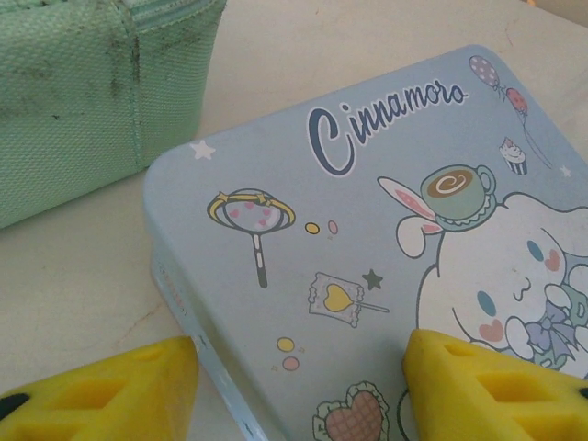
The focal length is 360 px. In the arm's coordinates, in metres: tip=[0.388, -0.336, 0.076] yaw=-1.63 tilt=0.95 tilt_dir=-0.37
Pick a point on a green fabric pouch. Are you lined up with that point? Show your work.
Green fabric pouch: at (74, 92)
Where the gripper would land if lowered straight down: (300, 354)
Error right in the image ≈ -0.066 m
Error up in the image ≈ 0.067 m
Image right, in the arm's axes = (cos(yaw), sin(yaw)) = (cos(-1.63), sin(-1.63)) = (-0.059, -0.998)
Image up, in the arm's axes = (-sin(yaw), cos(yaw)) = (0.998, -0.059)
Move = error right × image right + error up × image up = -0.066 × (-0.059, -0.998) + 0.067 × (0.998, -0.059) = (0.071, 0.062) m
Goal = tip + move = (0.388, -0.336) + (0.071, 0.062) = (0.459, -0.274) m
Length of the move = √(0.071² + 0.062²) = 0.094 m
Lined up (within 0.02 m)? 0.094 ≥ 0.02, so no
